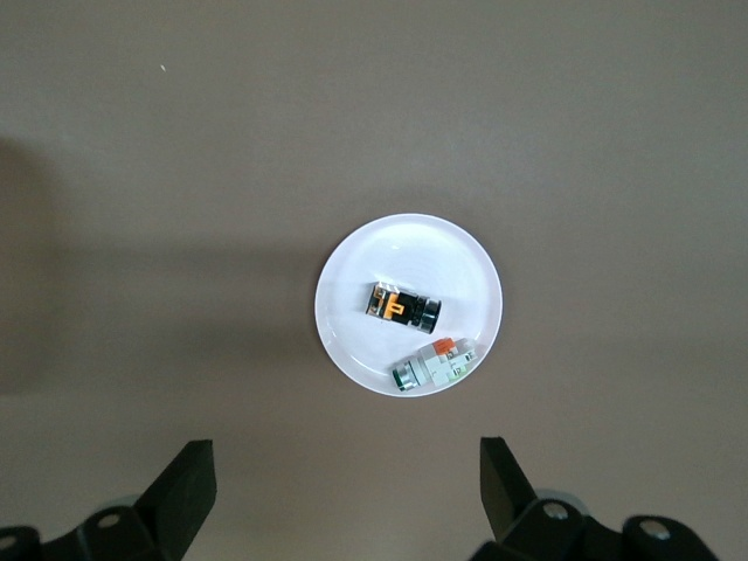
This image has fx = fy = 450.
Where along the depth axis is the plate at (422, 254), counting from the camera (millimetres)? Reply in plain English. -> Seen from the camera, the plate lies at a depth of 447 mm.
Which way should the end effector shift to line up with the plate, left or right? Reply in plain English. -> In the photo, the plate is found to the right of the gripper.
quick one: wrist camera frame, up or down for the fingers to point at the plate
Reply in plain English. -> In the gripper's camera frame, the direction toward the plate is up.
